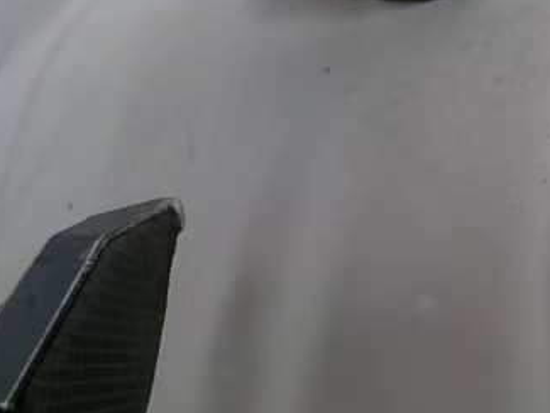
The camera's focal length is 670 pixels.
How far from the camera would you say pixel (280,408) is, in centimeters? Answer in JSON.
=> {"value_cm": 15.9}
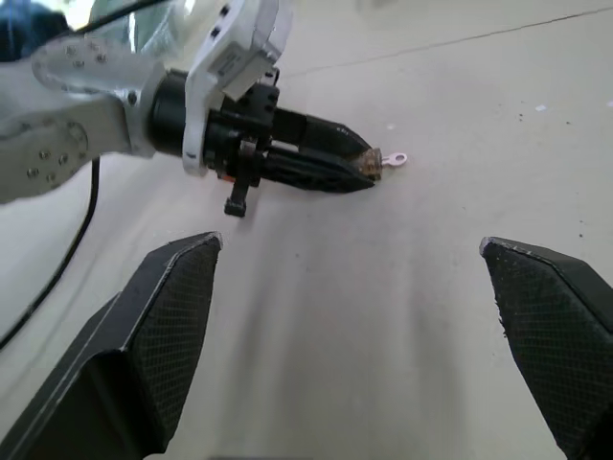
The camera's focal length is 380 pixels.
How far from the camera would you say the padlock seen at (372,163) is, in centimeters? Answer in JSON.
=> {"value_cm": 23.2}
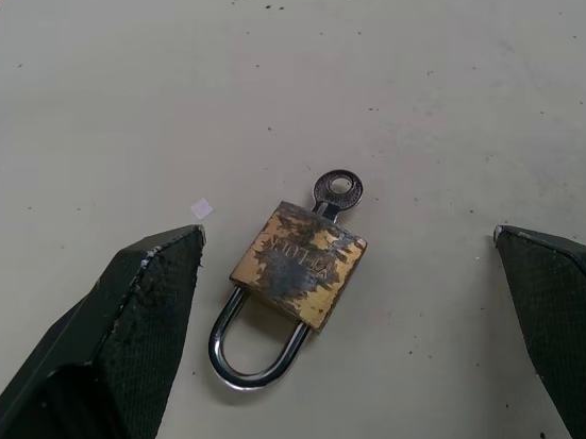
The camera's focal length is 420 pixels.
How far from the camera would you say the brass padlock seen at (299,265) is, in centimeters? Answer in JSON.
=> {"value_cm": 9.6}
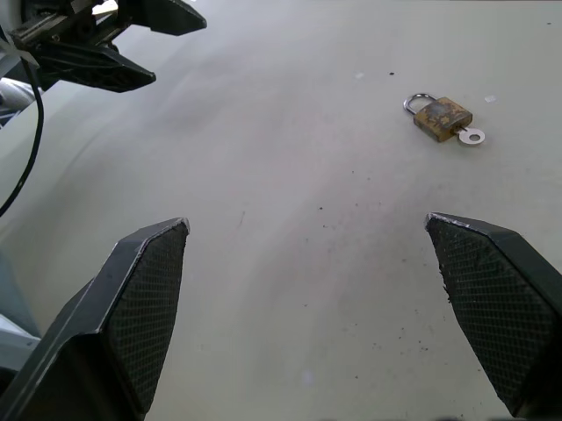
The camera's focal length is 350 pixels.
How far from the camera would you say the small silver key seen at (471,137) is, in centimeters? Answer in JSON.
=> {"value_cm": 19.5}
